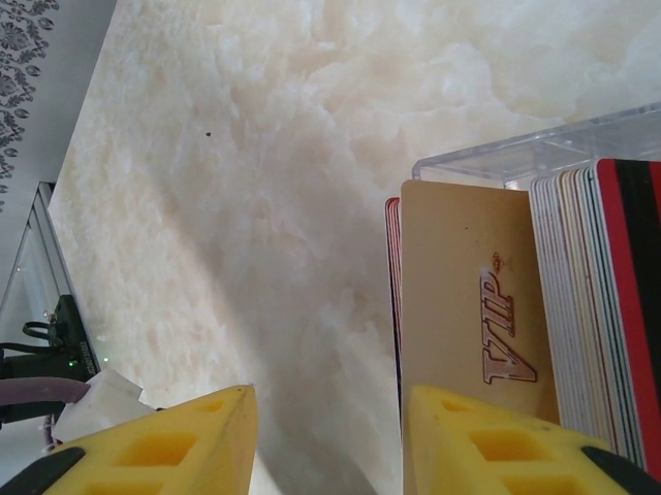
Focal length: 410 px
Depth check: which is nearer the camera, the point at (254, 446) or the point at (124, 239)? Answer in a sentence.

The nearer to the camera, of the point at (254, 446) and the point at (124, 239), is the point at (254, 446).

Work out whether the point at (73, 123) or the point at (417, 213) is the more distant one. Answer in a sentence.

Between the point at (73, 123) and the point at (417, 213), the more distant from the lens is the point at (73, 123).

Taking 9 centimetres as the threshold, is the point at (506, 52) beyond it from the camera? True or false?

true

